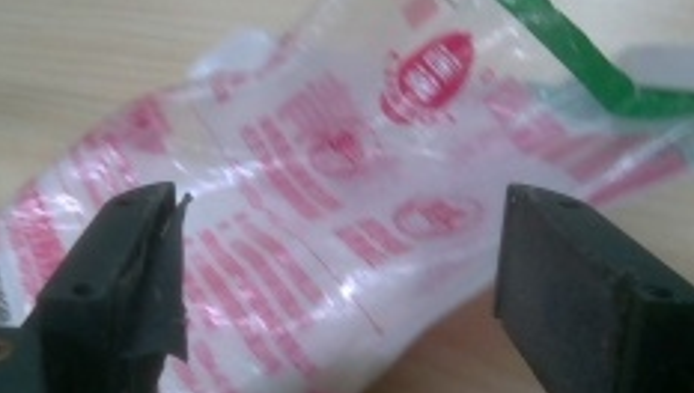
In this photo, of the surface at (120, 349) and the surface at (165, 159), the more distant one is the surface at (165, 159).
Between the surface at (650, 177) and the surface at (326, 138), the one closer to the camera is the surface at (650, 177).
The surface at (120, 349) and the bag near (364, 218) are 8.8 cm apart.
The bag near (364, 218) is at a depth of 15.3 cm.
From the viewpoint of this photo, the surface at (341, 373) is 13.4 cm away.
In camera coordinates, the surface at (52, 215) has a depth of 16.9 cm.
The distance separating the surface at (326, 138) and the surface at (650, 177) is roughly 7.7 cm.
The surface at (37, 4) lies at roughly 36.5 cm from the camera.
